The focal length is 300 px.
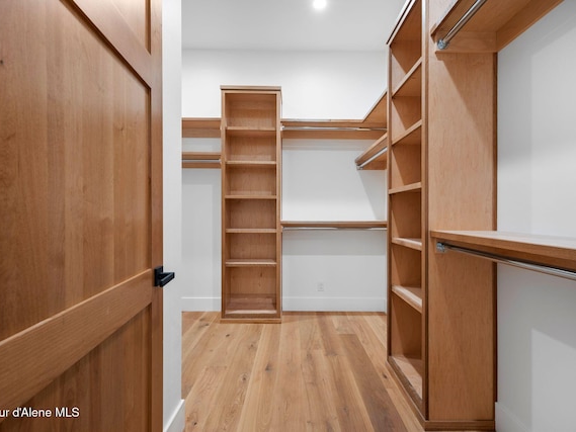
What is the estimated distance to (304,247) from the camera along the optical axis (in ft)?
11.0

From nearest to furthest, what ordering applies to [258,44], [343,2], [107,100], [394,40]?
[107,100], [394,40], [343,2], [258,44]

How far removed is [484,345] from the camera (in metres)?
1.48

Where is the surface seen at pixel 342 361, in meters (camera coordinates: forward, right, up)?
(2.21, 0.40, -1.06)

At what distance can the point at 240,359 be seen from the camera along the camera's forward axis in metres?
2.27

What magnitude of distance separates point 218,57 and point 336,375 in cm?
328

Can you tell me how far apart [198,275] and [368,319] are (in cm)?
189

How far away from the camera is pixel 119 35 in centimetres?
80

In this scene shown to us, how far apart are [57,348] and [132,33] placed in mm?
806

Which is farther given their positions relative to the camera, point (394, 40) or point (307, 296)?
point (307, 296)

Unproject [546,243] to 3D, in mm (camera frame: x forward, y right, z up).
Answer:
(873, 762, -81)

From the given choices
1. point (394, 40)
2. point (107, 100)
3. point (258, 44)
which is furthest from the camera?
point (258, 44)

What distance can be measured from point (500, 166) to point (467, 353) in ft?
3.09

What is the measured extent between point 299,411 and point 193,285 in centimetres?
209

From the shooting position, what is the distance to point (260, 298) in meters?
3.27

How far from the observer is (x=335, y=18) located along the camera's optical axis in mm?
2793

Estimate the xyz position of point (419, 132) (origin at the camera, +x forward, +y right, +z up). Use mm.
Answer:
(1691, 742, 473)

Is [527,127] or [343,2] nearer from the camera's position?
[527,127]

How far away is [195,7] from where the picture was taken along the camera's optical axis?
8.84ft

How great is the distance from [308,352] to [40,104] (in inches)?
90.1

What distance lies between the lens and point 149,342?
101 cm

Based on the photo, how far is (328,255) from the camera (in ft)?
11.0

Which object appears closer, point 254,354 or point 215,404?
point 215,404
